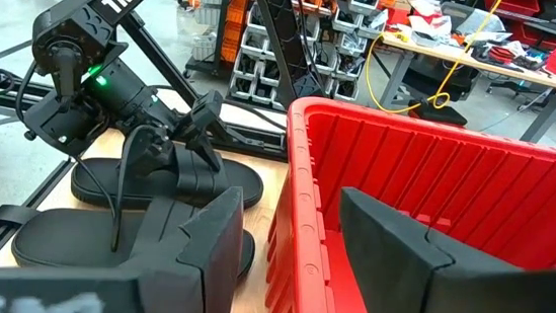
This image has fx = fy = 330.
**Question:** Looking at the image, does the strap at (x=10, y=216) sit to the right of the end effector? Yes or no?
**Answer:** no

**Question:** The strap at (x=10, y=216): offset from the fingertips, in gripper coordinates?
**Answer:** 0.318 metres left, 0.169 metres down, 0.247 metres forward

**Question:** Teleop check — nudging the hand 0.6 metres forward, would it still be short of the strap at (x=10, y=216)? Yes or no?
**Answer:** no

